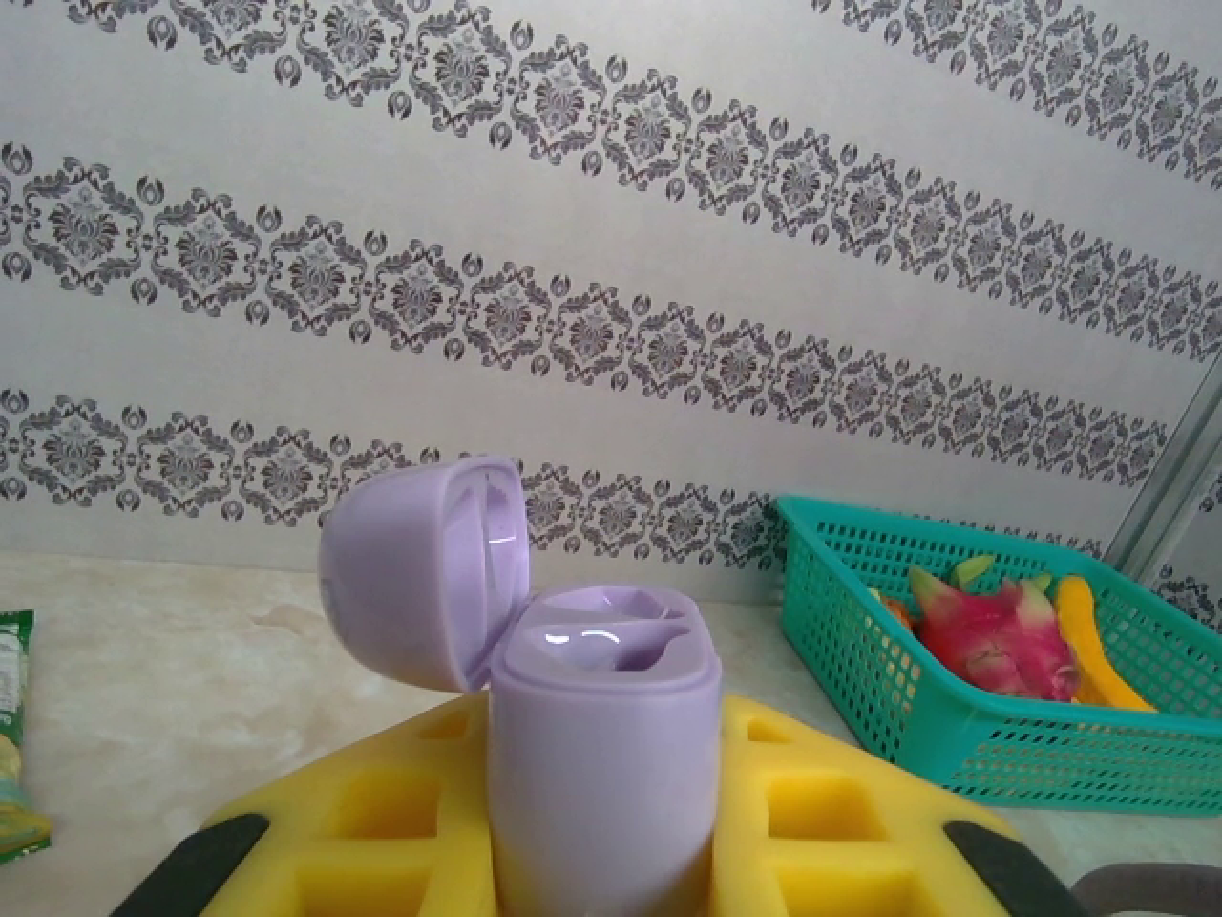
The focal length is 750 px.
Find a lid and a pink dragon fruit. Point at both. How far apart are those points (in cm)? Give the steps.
Lid: at (426, 545), depth ≈ 6.4 cm
Pink dragon fruit: at (999, 640), depth ≈ 51.6 cm
Gap across the image ≈ 31.4 cm
Depth gap = 51.6 − 6.4 = 45.2 cm
Straight-line distance = √(gap across the image² + depth gap²) = √(31.4² + 45.2²) = 55.0 cm
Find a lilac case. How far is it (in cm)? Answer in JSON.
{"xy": [617, 803], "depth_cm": 5.8}
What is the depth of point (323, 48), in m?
0.404
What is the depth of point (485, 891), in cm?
5.6
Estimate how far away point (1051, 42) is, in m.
0.534
